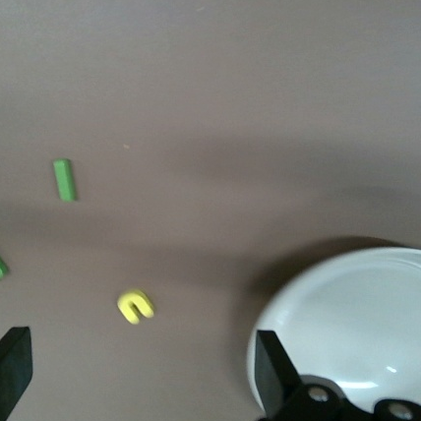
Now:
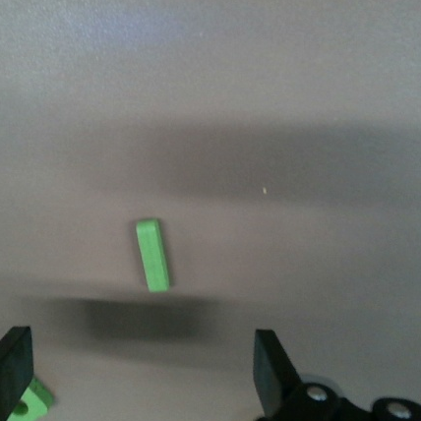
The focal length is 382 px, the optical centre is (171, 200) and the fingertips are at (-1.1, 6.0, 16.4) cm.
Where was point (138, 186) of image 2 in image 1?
[55, 139]
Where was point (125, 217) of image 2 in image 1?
[47, 157]
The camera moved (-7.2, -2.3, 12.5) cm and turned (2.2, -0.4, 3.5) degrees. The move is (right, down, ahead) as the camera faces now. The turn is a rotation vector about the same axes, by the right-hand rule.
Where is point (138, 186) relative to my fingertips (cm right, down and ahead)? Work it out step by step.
Match in image 1: (55, 139)
Lens distortion: small
Corrected for the turn = (55, 139) rotated by (-2.2, 0.4, -3.5) degrees = (55, 161)
Shift in x = 55 - 138 = -83 px
Pixels from centre = 55 - 171 = -116 px
Depth = (focal length * move right - pixels from centre * move ahead) / shift = (382 * (-7.2) - (-116) * 12.5) / (-83) = (-2750.4 - (-1450)) / (-83) = -1300.4 / (-83) = 15.7 cm
Right of the camera = (x - centre x) * depth / focal length = (138 - 171) * 15.7 / 382 = -1.4 cm
Down from the camera = (y - centre y) * depth / focal length = (186 - 200) * 15.7 / 382 = -0.6 cm
From the fingertips = (right, down, depth) - fingertips = (-1.4, -0.6, 15.7) - (-1.1, 6.0, 16.4) = (-0.3, -6.6, -0.7) cm
Between the fingers? no
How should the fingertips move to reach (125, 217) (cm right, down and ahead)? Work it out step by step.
Match in image 1: (47, 157)
Lens distortion: small
Corrected for the turn = (47, 157) rotated by (-2.2, 0.4, -3.5) degrees = (48, 179)
Shift in x = 48 - 125 = -77 px
Pixels from centre = 48 - 171 = -123 px
Depth = (focal length * move right - pixels from centre * move ahead) / shift = (382 * (-7.2) - (-123) * 12.5) / (-77) = (-2750.4 - (-1537.5)) / (-77) = -1212.9 / (-77) = 15.8 cm
Right of the camera = (x - centre x) * depth / focal length = (125 - 171) * 15.8 / 382 = -1.9 cm
Down from the camera = (y - centre y) * depth / focal length = (217 - 200) * 15.8 / 382 = 0.7 cm
From the fingertips = (right, down, depth) - fingertips = (-1.9, 0.7, 15.8) - (-1.1, 6.0, 16.4) = (-0.8, -5.3, -0.6) cm
Between the fingers? no
